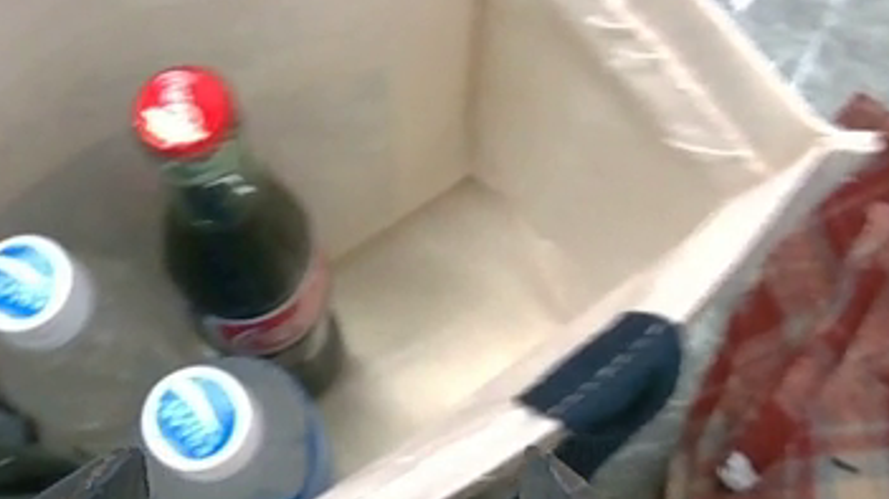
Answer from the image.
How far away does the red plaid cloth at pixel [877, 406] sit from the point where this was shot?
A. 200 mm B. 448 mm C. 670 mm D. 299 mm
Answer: B
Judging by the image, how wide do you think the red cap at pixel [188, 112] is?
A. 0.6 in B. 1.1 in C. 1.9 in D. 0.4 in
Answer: B
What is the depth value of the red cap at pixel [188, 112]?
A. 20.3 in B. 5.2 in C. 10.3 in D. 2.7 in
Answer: C
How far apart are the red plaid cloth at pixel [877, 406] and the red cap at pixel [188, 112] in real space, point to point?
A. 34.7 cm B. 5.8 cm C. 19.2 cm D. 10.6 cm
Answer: A
